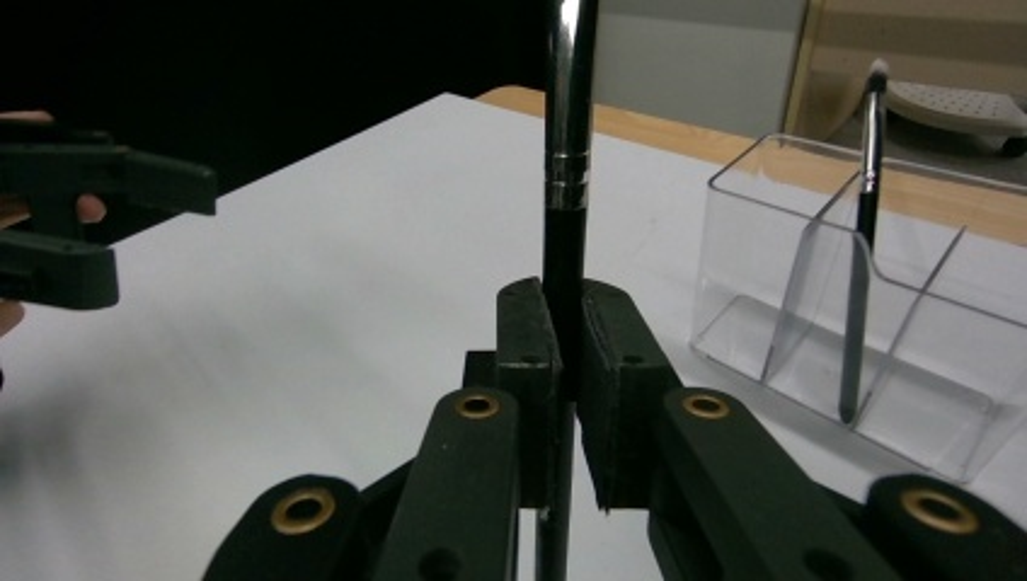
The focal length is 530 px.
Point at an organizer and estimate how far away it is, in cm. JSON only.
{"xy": [926, 390], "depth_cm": 19.8}
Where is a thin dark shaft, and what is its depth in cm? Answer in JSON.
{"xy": [567, 78], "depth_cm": 8.1}
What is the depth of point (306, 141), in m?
1.26
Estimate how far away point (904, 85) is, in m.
1.54
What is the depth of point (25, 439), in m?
0.29
